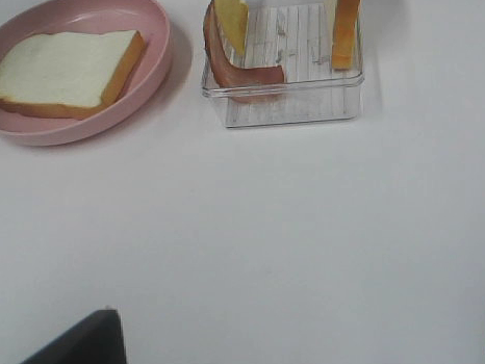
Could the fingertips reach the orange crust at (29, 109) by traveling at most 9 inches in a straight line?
No.
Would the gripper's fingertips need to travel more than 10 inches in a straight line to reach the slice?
Yes.
